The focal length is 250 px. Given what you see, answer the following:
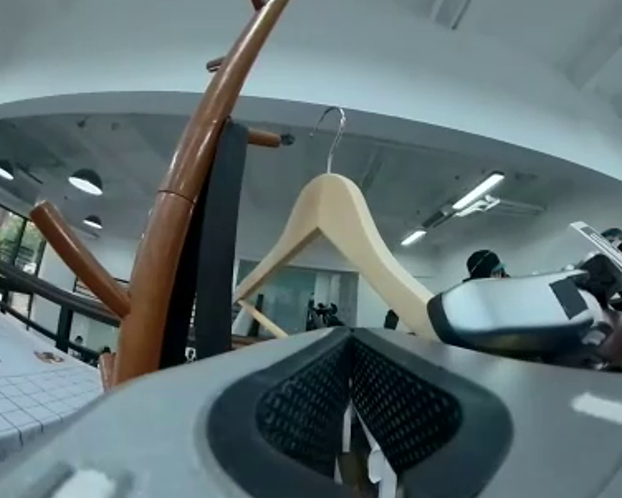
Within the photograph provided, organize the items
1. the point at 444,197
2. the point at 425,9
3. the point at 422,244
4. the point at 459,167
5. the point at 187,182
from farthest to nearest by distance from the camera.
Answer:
the point at 422,244
the point at 444,197
the point at 459,167
the point at 425,9
the point at 187,182

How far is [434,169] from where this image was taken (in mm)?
3155

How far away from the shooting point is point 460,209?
3535 mm

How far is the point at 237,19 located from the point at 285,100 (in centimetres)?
99.6

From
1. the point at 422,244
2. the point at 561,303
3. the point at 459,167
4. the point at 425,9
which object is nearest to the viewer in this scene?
the point at 561,303

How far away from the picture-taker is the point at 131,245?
5242mm

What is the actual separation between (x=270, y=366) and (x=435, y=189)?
13.601ft

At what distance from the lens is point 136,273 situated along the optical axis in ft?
0.528

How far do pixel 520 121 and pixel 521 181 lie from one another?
84.56 inches

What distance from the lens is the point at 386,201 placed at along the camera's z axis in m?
4.102

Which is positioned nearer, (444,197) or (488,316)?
(488,316)

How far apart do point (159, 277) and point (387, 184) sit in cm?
387.5

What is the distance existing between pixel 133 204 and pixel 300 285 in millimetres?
4160

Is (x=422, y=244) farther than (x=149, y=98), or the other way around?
(x=422, y=244)

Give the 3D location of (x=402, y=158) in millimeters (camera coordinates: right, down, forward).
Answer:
(1235, -1223, 3064)

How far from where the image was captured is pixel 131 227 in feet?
17.349

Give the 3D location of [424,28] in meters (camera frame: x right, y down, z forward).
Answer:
(0.852, -1.714, 1.362)

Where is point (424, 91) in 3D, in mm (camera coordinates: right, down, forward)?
(673, -945, 1218)

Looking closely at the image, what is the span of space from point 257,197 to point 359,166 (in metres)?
2.113

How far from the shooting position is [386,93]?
120.2cm

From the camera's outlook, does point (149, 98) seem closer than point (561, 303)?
No

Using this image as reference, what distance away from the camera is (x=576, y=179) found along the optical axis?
4.028 feet

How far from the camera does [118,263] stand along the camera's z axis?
5.185 metres
